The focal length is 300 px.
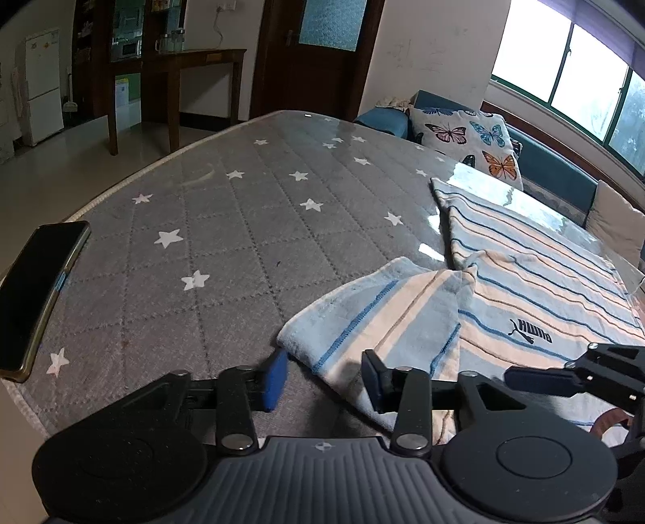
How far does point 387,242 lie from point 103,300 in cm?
25.3

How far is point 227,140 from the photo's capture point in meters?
0.415

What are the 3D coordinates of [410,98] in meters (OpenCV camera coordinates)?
(0.562, -1.230, 1.666)

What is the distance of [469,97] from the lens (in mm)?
1535

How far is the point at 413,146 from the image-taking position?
1.827 feet

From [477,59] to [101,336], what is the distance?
2195mm

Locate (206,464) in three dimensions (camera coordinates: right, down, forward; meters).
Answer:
(-0.025, 0.039, 0.052)

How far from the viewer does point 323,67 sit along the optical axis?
1855 mm

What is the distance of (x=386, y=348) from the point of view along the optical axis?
0.623 feet

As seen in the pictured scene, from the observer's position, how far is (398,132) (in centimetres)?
120.1

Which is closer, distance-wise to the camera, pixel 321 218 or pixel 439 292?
pixel 439 292

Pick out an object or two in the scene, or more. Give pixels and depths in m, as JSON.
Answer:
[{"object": "star-quilted bed", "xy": [226, 226], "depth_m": 0.259}, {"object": "striped shirt", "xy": [524, 290], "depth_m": 0.271}]

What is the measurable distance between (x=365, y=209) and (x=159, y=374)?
26.0 centimetres

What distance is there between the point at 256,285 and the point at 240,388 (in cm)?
13.3

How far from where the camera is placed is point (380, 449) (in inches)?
2.36

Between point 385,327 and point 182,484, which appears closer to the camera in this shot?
point 182,484

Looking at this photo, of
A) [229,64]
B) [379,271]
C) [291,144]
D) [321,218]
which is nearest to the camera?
[379,271]

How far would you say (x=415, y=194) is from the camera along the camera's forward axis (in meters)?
0.382
